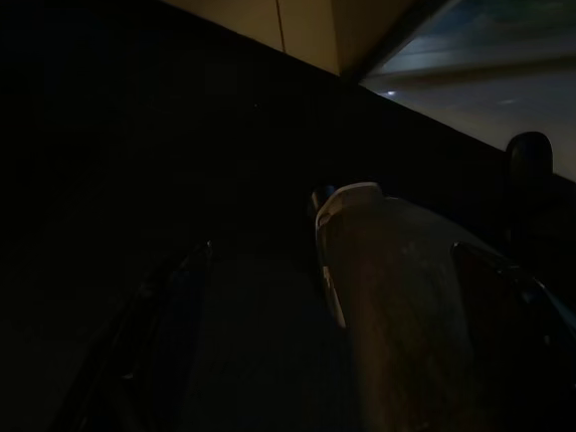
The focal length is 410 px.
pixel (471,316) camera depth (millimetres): 98
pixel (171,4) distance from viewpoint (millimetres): 591
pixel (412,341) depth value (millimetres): 118
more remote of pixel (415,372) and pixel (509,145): pixel (509,145)
